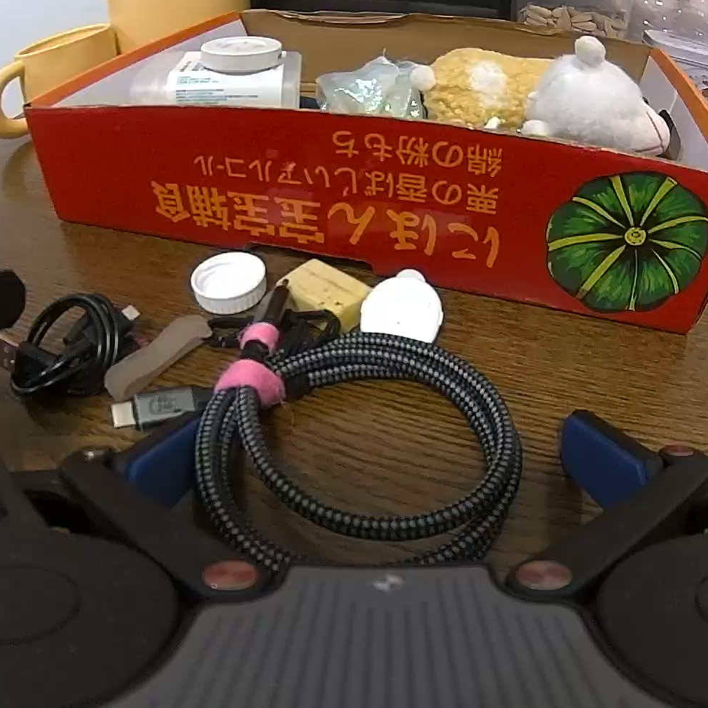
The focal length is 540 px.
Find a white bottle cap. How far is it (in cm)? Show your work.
Pixel: (227, 284)
Endpoints: (193, 292), (265, 274)
Apparent span = sqrt((265 - 193)^2 + (292 - 274)^2) = 74 px
Real span: about 2.9 cm
Distance from the camera = focal length * real span / apparent span = 540 * 2.9 / 74 = 21.2 cm
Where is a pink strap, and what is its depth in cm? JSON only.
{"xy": [246, 371], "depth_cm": 14.3}
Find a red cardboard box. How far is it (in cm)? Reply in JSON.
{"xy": [550, 223], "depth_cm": 17.7}
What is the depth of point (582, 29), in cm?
41.0
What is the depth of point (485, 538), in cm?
11.4
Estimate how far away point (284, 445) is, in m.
0.15
